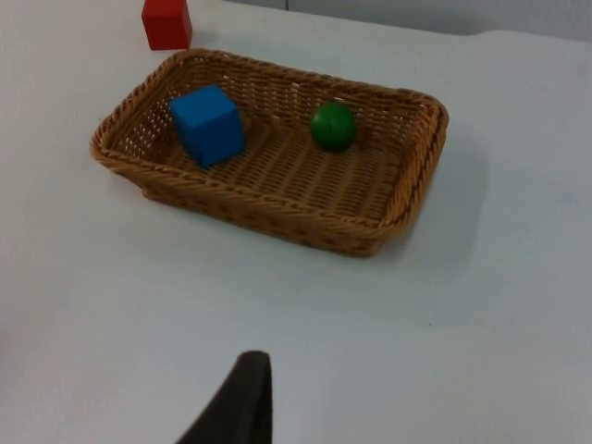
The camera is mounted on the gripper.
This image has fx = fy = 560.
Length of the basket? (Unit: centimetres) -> 29.3 cm
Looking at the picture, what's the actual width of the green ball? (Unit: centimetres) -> 4.2 cm
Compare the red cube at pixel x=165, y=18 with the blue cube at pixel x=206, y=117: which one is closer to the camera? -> the blue cube
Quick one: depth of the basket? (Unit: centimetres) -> 50.5 cm
